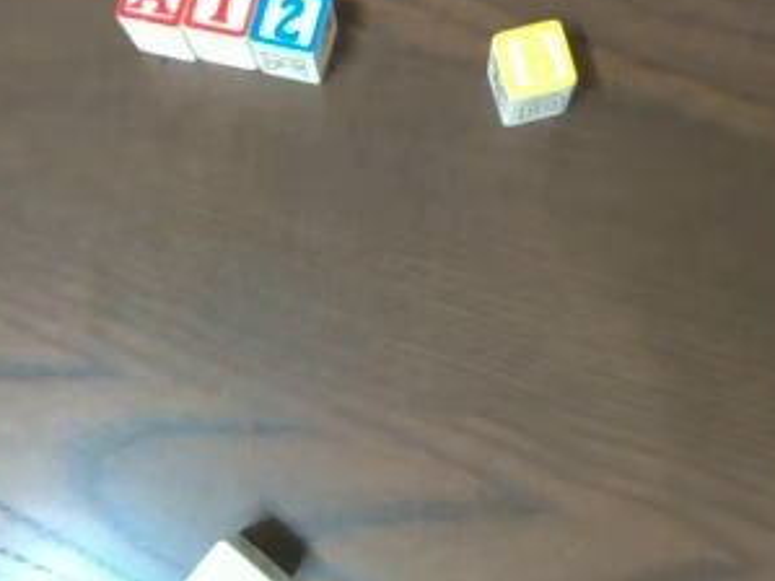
**Question:** If we moved the yellow block located at 530,47 instead of the camera, which way sideways would it need to go to be horizontally centred in the photo?
[A] right
[B] left
**Answer:** B

**Question:** With an aperture of 0.7 in, is the gripper wide enough for the yellow block located at 530,47?
[A] Yes
[B] No
**Answer:** B

